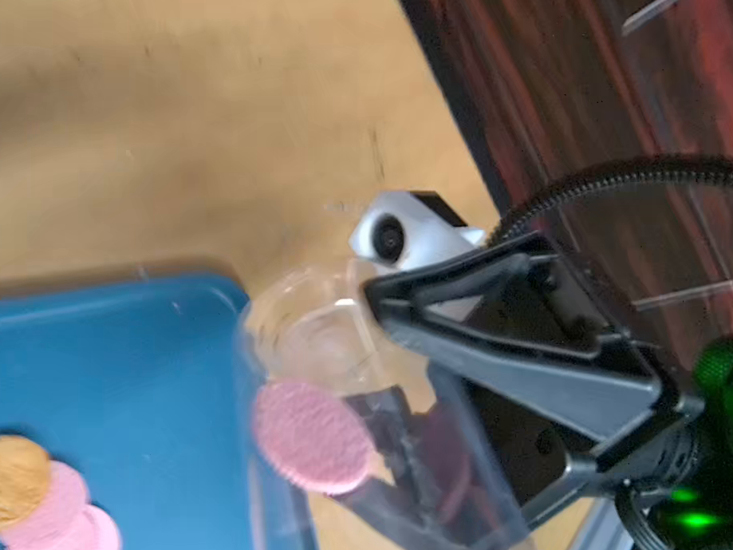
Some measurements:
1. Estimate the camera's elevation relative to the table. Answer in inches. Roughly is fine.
approx. 13 inches
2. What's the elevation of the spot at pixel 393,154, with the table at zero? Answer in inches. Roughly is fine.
approx. 0 inches
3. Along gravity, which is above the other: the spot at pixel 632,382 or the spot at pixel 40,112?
the spot at pixel 632,382
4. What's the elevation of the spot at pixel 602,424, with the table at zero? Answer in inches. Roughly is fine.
approx. 9 inches
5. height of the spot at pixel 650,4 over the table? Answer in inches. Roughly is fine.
approx. 7 inches
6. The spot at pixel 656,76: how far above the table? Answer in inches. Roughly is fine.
approx. 6 inches
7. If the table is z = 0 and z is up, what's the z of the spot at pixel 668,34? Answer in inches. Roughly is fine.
approx. 7 inches
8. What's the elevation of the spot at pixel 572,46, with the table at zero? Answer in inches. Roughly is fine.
approx. 4 inches
